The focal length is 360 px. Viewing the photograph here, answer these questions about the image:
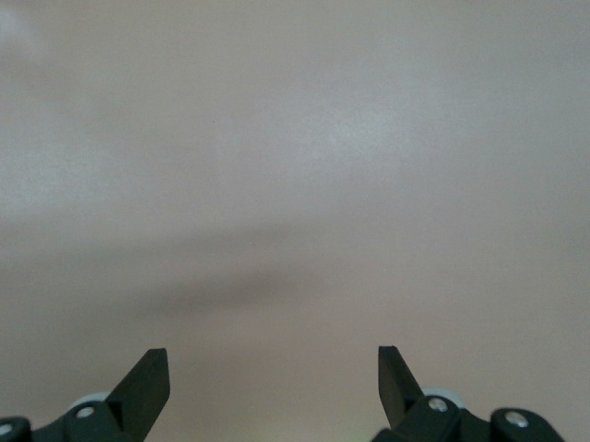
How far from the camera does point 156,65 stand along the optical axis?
59.2 cm

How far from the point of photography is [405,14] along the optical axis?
0.57 m

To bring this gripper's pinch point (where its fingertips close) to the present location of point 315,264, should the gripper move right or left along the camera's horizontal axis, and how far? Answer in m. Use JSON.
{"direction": "right", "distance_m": 0.044}

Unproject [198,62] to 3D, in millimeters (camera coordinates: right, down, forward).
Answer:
(-164, -267, 591)

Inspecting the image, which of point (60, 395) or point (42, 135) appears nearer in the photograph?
point (42, 135)

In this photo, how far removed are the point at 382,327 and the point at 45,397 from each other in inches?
25.76

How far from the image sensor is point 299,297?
653 mm

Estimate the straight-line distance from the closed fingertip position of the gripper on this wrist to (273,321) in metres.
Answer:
0.51

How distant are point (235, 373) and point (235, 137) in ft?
1.43

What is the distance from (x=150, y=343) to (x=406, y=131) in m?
0.60

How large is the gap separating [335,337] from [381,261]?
16.7cm

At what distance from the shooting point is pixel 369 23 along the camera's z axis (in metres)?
0.58

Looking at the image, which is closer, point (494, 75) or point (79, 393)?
point (494, 75)

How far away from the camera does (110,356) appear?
2.196 feet

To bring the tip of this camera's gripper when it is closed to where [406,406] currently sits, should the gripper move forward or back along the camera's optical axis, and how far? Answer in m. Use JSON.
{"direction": "back", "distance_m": 0.050}

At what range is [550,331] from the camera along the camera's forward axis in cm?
64.6

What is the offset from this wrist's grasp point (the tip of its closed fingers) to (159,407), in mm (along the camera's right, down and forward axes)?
(-45, 15, -22)

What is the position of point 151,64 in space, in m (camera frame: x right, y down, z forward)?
(-0.244, -0.264, 0.592)

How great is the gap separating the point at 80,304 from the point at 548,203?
860 millimetres

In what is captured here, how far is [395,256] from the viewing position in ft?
2.09

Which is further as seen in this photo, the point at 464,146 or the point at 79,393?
the point at 79,393

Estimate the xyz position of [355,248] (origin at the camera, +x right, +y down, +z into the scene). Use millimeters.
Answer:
(103, 46, 638)

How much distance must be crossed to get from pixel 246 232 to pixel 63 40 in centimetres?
44.3

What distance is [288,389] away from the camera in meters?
0.68

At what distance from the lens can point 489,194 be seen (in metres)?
0.61
